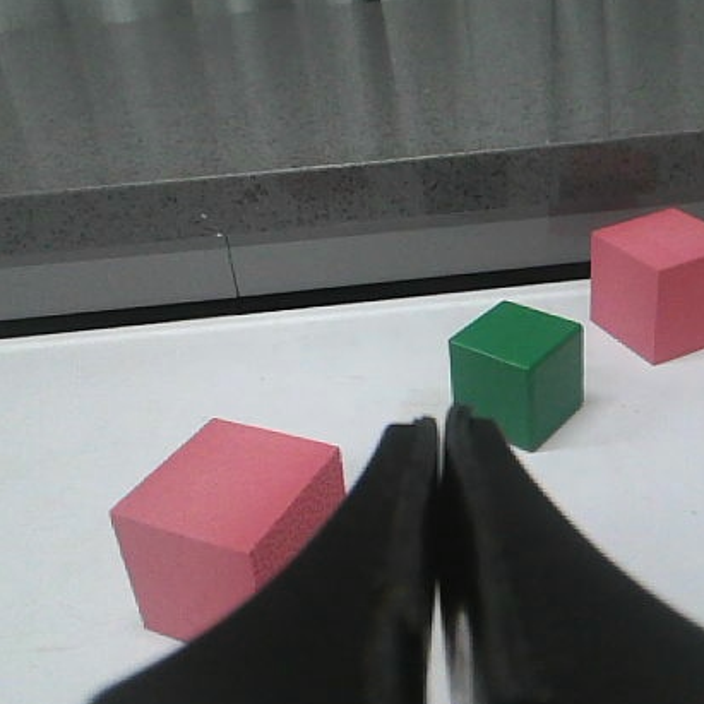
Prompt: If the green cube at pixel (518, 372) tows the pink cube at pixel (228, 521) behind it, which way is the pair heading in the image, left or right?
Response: Right.

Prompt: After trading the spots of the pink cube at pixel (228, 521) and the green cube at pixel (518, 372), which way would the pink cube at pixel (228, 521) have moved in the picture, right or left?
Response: Right.

